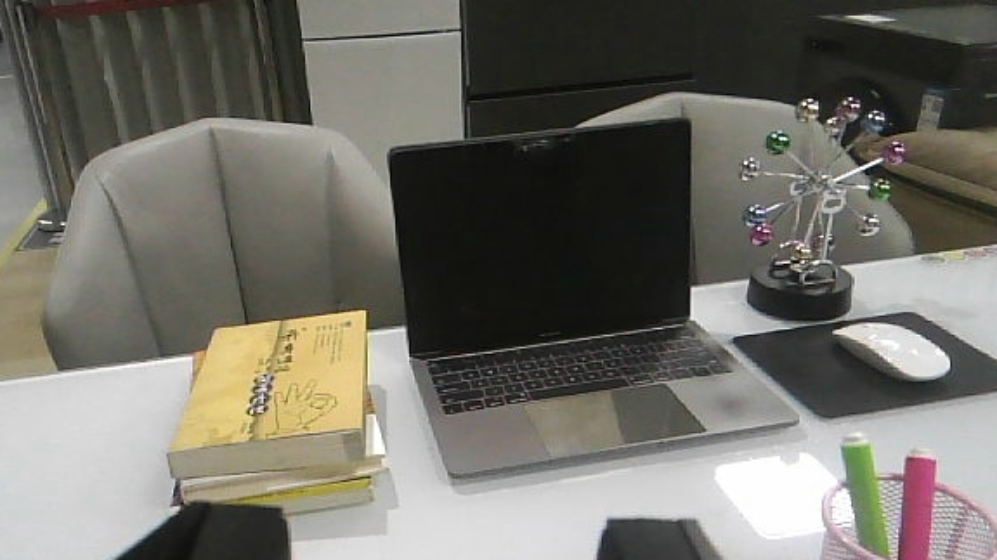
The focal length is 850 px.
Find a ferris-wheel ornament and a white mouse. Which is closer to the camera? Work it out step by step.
Ferris-wheel ornament: at (803, 286), depth ≈ 90.1 cm
White mouse: at (888, 347), depth ≈ 79.2 cm
Depths: 79.2 < 90.1
Closer: white mouse
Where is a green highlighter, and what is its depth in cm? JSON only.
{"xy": [857, 455], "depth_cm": 48.2}
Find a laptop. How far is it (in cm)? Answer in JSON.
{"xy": [557, 347], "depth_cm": 85.6}
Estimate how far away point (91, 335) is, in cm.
104.0
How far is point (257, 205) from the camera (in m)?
1.151
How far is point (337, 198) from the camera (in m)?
1.145
